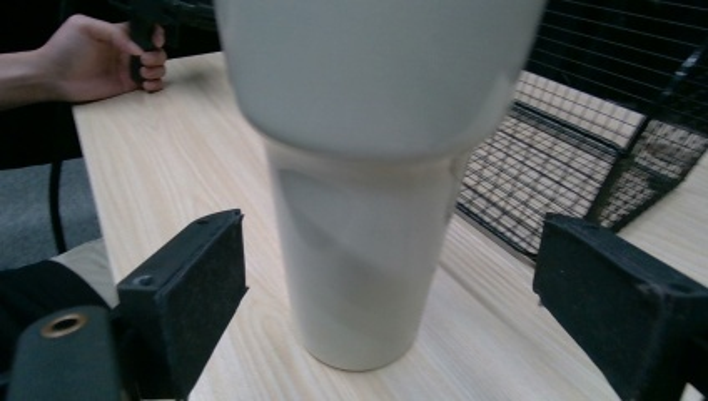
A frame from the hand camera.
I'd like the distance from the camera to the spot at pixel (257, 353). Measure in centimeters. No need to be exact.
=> The z-distance from the camera to the spot at pixel (257, 353) is 20 cm.
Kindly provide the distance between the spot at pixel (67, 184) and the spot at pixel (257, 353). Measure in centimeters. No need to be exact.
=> The 3D distance between the spot at pixel (67, 184) and the spot at pixel (257, 353) comes to 141 cm.
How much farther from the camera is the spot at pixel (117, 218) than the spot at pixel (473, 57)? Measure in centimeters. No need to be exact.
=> The depth of the spot at pixel (117, 218) exceeds that of the spot at pixel (473, 57) by 19 cm.
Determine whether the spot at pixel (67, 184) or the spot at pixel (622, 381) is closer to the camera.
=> Of the spot at pixel (67, 184) and the spot at pixel (622, 381), the camera is closer to the spot at pixel (622, 381).
